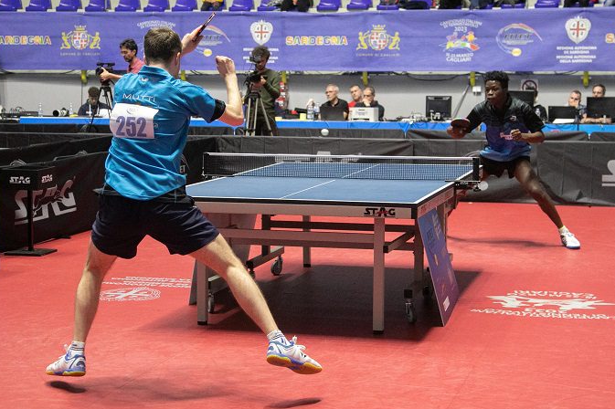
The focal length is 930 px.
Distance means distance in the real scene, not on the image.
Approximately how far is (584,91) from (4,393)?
14.7 m

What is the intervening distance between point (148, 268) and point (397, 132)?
675 centimetres

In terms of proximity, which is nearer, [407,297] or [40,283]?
[407,297]

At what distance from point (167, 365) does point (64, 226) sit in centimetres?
540

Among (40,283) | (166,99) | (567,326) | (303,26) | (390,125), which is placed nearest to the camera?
(166,99)

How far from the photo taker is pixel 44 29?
65.1 feet

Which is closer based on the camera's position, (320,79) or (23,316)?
(23,316)

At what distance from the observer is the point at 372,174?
8.62 meters

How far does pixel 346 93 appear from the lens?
19.1 m

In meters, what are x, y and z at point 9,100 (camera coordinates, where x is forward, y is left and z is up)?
(20.76, 6.58, 2.29)

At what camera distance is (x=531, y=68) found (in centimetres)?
1725

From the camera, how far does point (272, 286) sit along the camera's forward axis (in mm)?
8267

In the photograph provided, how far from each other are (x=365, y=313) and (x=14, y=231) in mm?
4526

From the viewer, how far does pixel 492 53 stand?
1736 cm

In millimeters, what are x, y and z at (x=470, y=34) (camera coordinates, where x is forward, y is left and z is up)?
(17437, -3059, 3205)

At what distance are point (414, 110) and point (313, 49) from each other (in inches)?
93.7

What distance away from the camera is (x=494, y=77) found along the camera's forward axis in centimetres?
975

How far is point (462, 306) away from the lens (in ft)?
24.5

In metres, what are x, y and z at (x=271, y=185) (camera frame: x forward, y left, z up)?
(7.51, 0.29, 0.15)

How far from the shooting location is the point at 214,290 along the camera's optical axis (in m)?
7.14

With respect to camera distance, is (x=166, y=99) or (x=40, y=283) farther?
(x=40, y=283)

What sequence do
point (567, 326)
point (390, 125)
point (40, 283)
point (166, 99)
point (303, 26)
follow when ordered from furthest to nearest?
point (303, 26)
point (390, 125)
point (40, 283)
point (567, 326)
point (166, 99)

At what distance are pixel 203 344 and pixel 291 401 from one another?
142 centimetres
